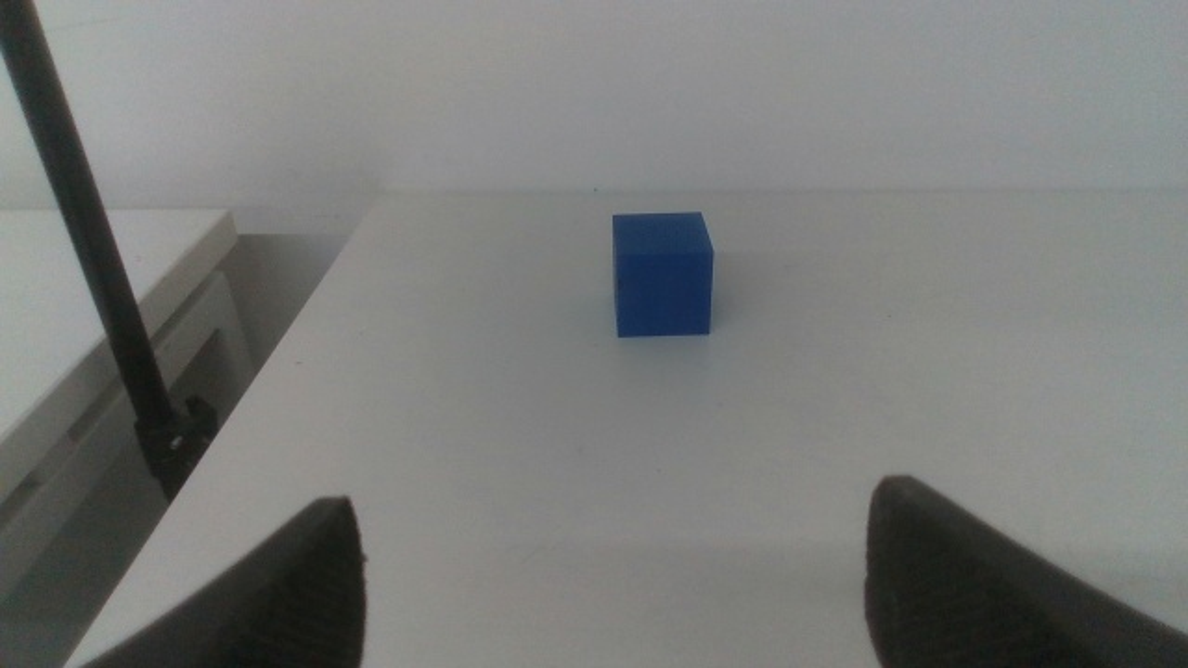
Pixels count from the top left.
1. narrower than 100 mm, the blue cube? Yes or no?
yes
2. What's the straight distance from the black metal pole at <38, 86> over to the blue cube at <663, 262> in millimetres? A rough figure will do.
307 mm
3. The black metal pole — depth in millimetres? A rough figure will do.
393 mm
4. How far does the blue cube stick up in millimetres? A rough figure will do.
54 mm
